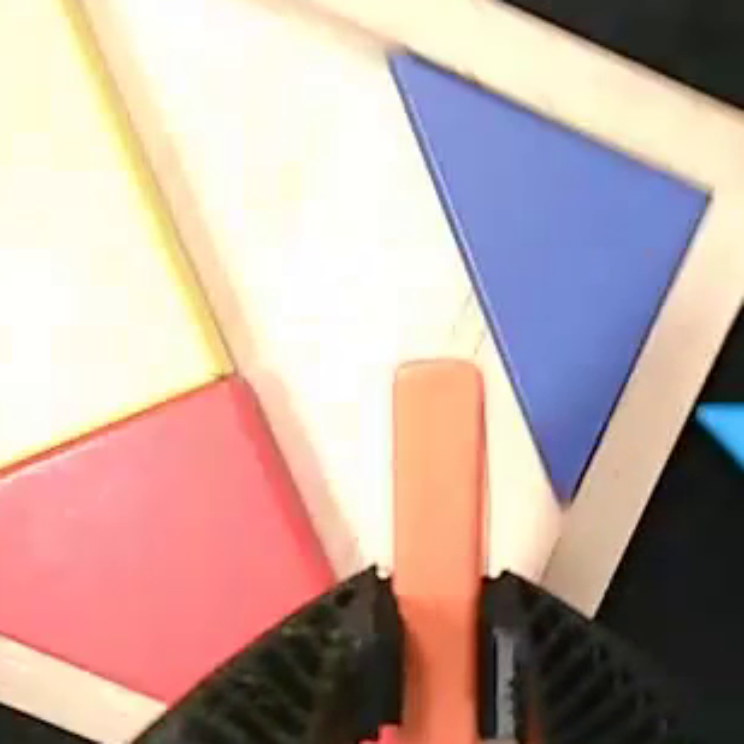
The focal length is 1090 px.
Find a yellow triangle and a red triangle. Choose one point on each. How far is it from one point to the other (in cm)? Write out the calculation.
Yellow triangle: pixel (34, 311), depth: about 15.9 cm
Red triangle: pixel (131, 554), depth: about 16.3 cm
Difference in the image plane: about 3.8 cm
Depth difference = 16.3 - 15.9 = 0.4 cm
Straight-line distance = sqrt(difference in the image plane^2 + depth difference^2) = sqrt(3.8^2 + 0.4^2) = 3.8 cm
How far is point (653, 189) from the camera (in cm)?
15.2
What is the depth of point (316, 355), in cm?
16.0
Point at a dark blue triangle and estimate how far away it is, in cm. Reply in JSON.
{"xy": [550, 227], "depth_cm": 15.3}
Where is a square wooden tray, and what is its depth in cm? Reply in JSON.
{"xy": [735, 164], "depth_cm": 15.3}
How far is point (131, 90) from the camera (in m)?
0.15
